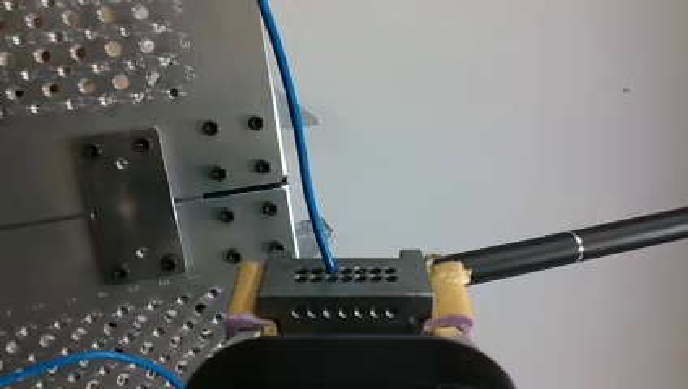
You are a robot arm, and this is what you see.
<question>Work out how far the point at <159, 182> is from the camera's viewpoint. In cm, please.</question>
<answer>approximately 32.0 centimetres</answer>
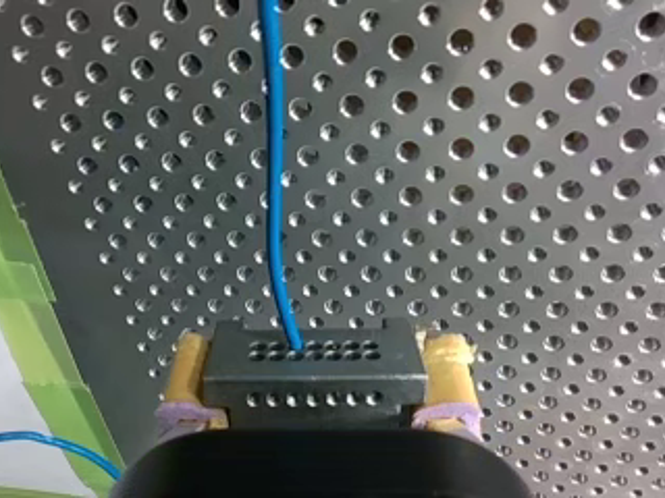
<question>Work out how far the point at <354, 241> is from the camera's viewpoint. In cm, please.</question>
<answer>approximately 27.6 centimetres</answer>
